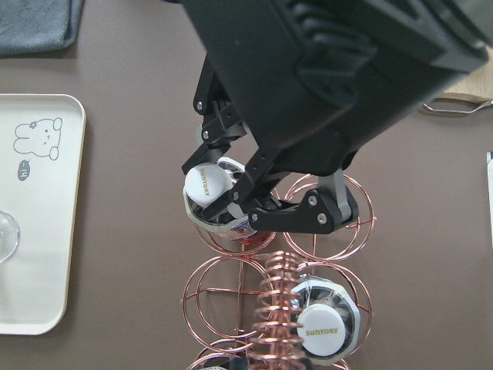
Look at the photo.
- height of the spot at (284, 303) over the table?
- ~12.9 cm
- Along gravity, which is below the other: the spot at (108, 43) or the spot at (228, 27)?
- The spot at (108, 43)
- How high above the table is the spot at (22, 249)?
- ~0.0 cm
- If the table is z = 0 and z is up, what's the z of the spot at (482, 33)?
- ~36.0 cm
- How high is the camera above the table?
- ~45.9 cm
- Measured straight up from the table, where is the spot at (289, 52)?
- ~37.7 cm
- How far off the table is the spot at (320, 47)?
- ~37.9 cm
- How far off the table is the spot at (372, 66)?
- ~34.1 cm
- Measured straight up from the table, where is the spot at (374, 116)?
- ~32.2 cm
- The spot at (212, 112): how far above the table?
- ~24.0 cm
